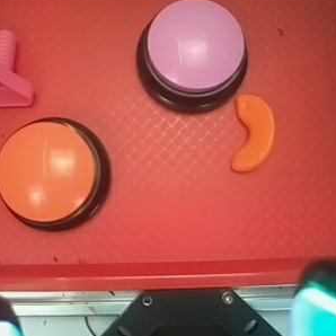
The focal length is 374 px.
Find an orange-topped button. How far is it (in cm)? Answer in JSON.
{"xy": [48, 172], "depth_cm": 25.5}
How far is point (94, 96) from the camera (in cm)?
29.6
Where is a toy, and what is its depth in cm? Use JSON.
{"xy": [2, 78], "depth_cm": 26.3}
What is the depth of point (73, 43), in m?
0.298
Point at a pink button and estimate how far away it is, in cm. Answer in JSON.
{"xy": [193, 50], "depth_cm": 26.4}
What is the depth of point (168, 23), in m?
0.265
